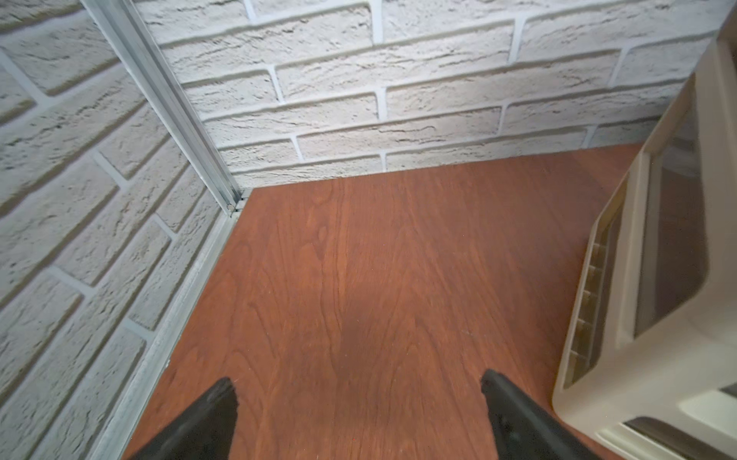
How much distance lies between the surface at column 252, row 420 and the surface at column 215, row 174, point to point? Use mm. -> roughly 367 millimetres
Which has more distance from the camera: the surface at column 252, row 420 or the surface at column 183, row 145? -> the surface at column 183, row 145
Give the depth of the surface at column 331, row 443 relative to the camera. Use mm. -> roughly 205 millimetres
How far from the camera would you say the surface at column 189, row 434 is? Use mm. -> roughly 68 millimetres
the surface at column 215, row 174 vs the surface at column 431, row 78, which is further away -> the surface at column 215, row 174
